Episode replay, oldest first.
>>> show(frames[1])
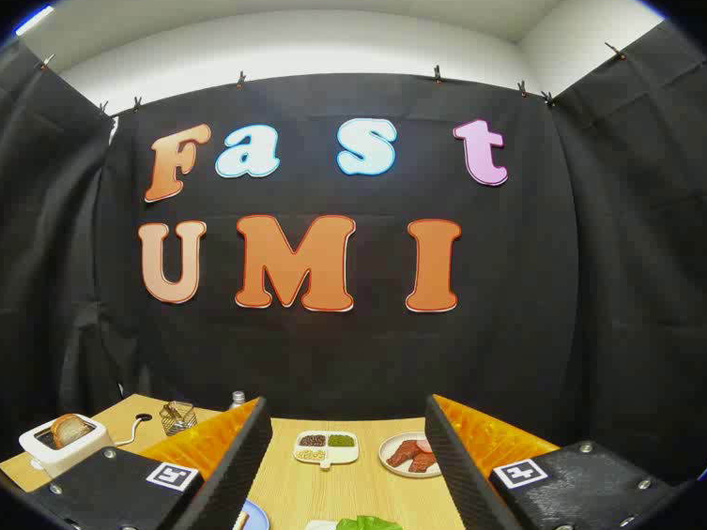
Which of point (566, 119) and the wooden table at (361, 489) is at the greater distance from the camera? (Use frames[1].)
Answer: point (566, 119)
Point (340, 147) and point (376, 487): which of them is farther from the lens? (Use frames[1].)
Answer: point (340, 147)
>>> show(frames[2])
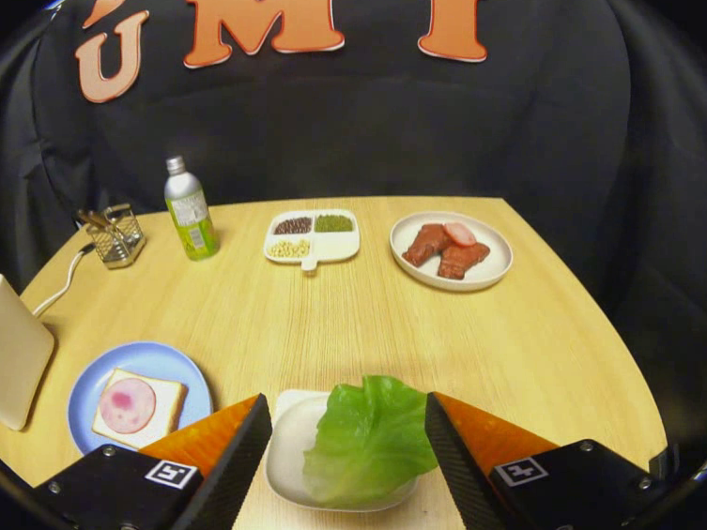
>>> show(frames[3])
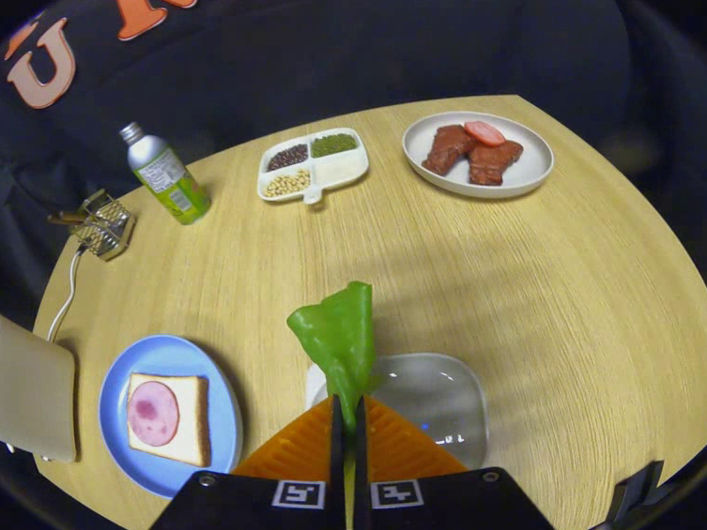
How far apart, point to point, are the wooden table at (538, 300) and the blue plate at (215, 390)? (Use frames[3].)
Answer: 304 mm
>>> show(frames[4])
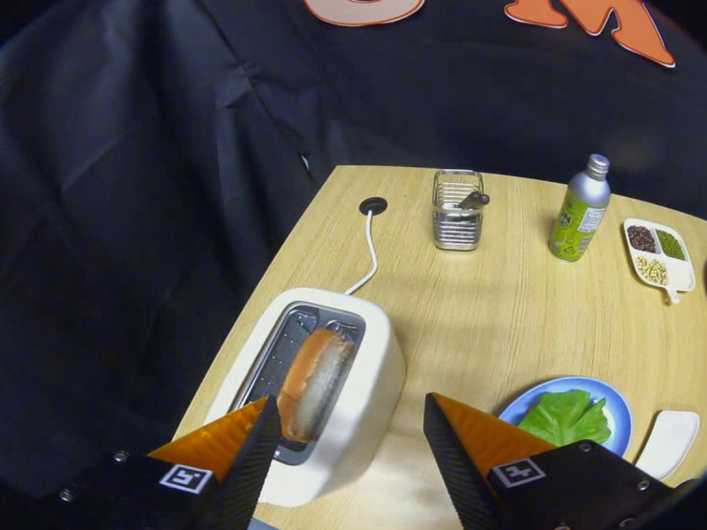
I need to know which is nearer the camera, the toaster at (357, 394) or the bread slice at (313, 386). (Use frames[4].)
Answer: the bread slice
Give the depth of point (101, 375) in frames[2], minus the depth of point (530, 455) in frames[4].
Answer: 189 mm
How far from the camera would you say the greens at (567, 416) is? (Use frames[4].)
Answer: 246 mm
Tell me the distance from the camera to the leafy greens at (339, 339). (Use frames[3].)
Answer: 158 mm
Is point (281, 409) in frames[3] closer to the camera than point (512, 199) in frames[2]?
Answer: yes
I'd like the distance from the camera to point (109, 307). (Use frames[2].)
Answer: 395 mm
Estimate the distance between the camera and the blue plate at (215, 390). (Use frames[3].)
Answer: 237 mm
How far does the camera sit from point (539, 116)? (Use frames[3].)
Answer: 412 mm
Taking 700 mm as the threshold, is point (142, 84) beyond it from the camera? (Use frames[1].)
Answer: yes
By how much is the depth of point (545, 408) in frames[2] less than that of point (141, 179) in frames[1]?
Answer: 762 mm
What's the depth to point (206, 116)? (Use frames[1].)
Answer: 1016 mm
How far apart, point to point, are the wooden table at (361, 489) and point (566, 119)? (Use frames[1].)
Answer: 1502 mm
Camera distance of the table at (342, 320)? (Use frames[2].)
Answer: 371 mm
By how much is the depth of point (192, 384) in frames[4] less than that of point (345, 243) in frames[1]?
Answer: 272 mm
